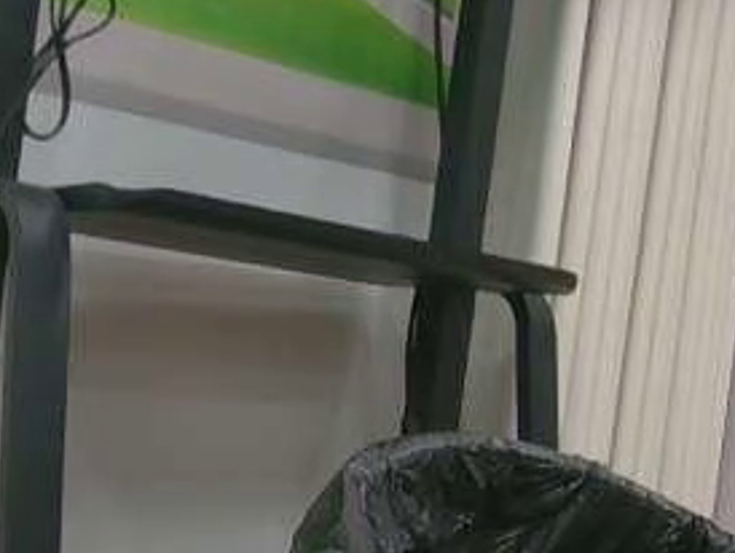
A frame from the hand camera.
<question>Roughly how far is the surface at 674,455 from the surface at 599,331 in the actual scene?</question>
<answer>21.5 cm</answer>
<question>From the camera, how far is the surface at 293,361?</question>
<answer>116.0 cm</answer>
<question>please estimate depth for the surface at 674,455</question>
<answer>132.9 cm</answer>
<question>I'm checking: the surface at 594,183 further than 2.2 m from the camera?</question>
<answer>No</answer>
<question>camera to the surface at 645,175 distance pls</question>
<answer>127.9 cm</answer>
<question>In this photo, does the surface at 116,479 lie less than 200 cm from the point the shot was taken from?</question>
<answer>Yes</answer>
